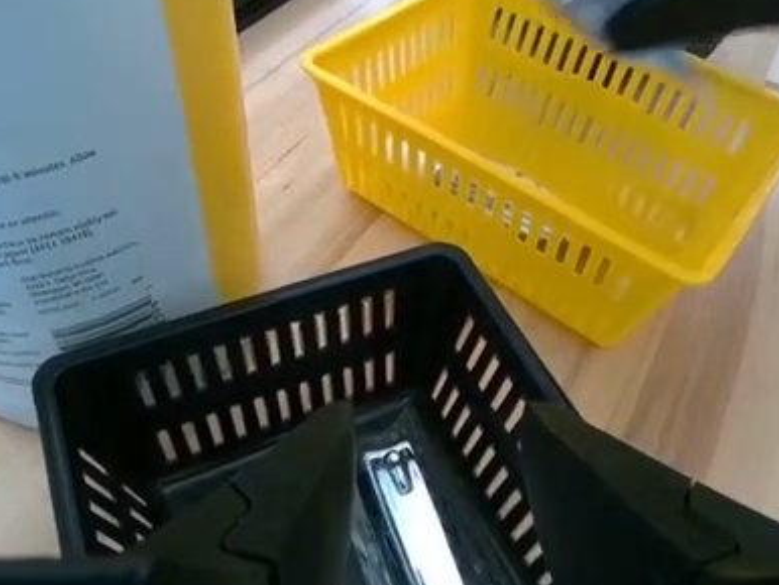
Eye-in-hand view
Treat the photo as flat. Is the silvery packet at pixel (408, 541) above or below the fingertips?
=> Below
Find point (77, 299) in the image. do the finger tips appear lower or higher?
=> Lower
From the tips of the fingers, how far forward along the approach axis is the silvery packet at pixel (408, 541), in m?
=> About 0.046m
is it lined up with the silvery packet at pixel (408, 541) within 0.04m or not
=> No
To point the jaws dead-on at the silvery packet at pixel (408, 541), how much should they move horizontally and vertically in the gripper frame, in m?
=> 0.003m to the left, 0.058m down
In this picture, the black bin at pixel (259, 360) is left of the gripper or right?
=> Left
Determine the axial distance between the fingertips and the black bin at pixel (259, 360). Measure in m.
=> About 0.064m
